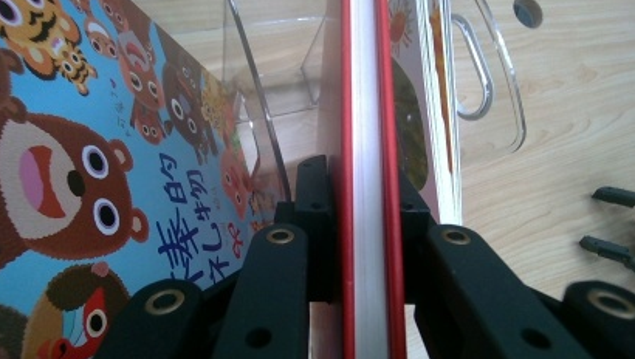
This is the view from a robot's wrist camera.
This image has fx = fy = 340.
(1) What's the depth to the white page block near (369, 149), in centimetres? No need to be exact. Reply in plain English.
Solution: Relative to the camera, the white page block near (369, 149) sits at a depth of 8 cm.
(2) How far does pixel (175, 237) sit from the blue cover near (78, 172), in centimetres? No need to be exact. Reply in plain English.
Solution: The straight-line distance between the blue cover near (78, 172) and pixel (175, 237) is 5 cm.
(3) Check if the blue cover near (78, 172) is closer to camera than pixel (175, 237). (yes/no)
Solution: yes
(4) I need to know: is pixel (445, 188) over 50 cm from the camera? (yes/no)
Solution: no
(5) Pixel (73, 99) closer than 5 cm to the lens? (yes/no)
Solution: no
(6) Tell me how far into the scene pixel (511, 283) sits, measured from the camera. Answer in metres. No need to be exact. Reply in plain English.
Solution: The distance between the lens and pixel (511, 283) is 0.06 m.
